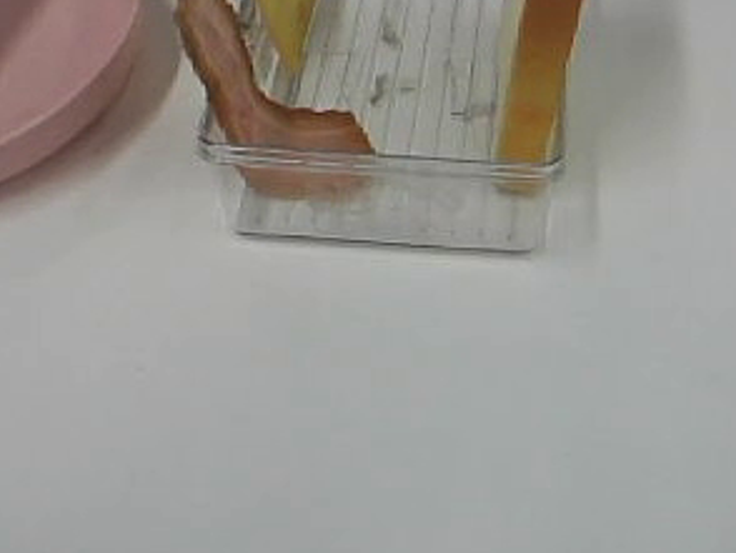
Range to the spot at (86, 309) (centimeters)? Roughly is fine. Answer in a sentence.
The distance between the lens and the spot at (86, 309) is 46 centimeters.
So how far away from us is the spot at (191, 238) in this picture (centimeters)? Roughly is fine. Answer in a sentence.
The estimated depth of the spot at (191, 238) from the camera is 49 centimeters.
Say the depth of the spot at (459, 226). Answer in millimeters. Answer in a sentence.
The camera is separated from the spot at (459, 226) by 467 millimeters.
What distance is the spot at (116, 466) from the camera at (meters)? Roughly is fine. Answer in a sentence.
The spot at (116, 466) appears at a camera distance of 0.42 meters.
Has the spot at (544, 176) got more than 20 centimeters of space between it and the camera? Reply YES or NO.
YES
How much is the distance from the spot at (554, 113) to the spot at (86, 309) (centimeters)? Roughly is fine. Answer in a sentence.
As the crow flies, the spot at (554, 113) to the spot at (86, 309) is 19 centimeters.
